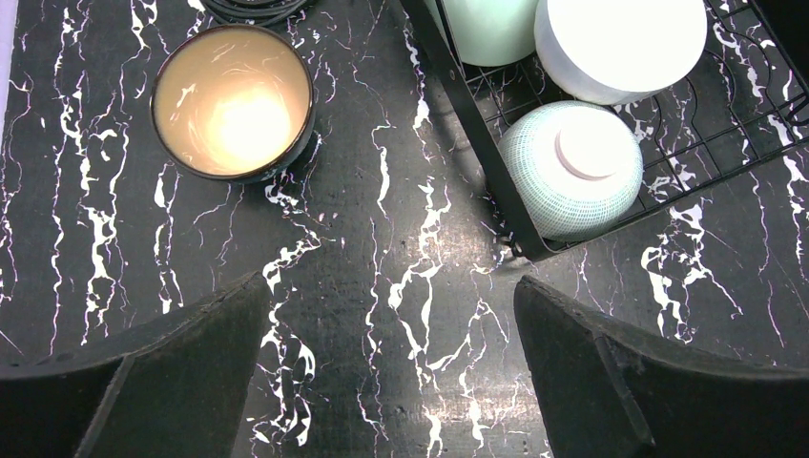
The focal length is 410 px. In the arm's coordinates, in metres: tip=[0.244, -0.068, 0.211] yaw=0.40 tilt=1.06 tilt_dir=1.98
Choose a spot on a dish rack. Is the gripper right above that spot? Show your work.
Dish rack: pixel (726, 123)
Spot straight below the gripper: (395, 298)
Error right in the picture ≈ 0.293 m
Error up in the picture ≈ 0.154 m
Picture right, in the arm's axes = (cos(yaw), sin(yaw)) = (cos(0.40), sin(0.40)) = (0.921, 0.389)
Picture up, in the arm's axes = (-sin(yaw), cos(yaw)) = (-0.389, 0.921)
Move = error right × picture right + error up × picture up = 0.293 × (0.921, 0.389) + 0.154 × (-0.389, 0.921) = (0.210, 0.256) m
Target = tip + move = (0.244, -0.068) + (0.210, 0.256) = (0.454, 0.188) m
Length of the move = √(0.210² + 0.256²) = 0.331 m
Lined up (within 0.02 m)? 0.331 ≥ 0.02, so no
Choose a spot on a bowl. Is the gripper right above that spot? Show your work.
Bowl: pixel (231, 90)
Spot straight below the gripper: (395, 298)
Error right in the picture ≈ -0.123 m
Error up in the picture ≈ 0.151 m
Picture right, in the arm's axes = (cos(yaw), sin(yaw)) = (cos(0.40), sin(0.40)) = (0.921, 0.389)
Picture up, in the arm's axes = (-sin(yaw), cos(yaw)) = (-0.389, 0.921)
Move = error right × picture right + error up × picture up = -0.123 × (0.921, 0.389) + 0.151 × (-0.389, 0.921) = (-0.172, 0.091) m
Target = tip + move = (0.244, -0.068) + (-0.172, 0.091) = (0.072, 0.023) m
Length of the move = √((-0.172)² + 0.091²) = 0.195 m
Lined up (within 0.02 m)? 0.195 ≥ 0.02, so no
